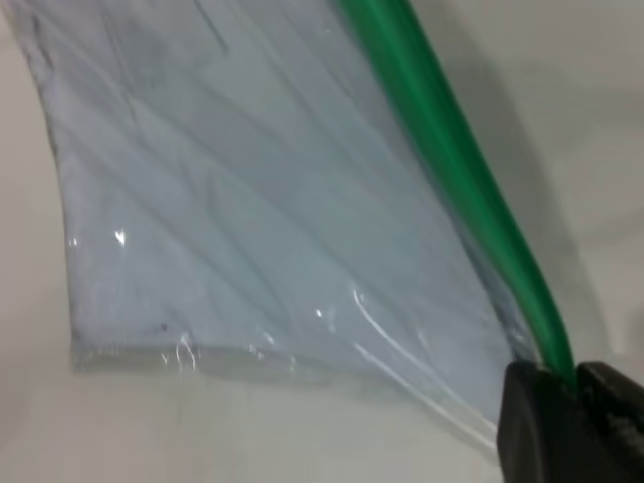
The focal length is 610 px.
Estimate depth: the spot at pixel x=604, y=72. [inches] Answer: 6
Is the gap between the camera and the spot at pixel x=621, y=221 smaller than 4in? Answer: no
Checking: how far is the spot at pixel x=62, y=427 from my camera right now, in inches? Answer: 9
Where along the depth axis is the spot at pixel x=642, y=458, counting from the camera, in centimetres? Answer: 9
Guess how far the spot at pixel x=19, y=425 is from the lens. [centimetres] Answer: 23
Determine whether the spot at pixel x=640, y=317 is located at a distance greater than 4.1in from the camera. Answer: yes
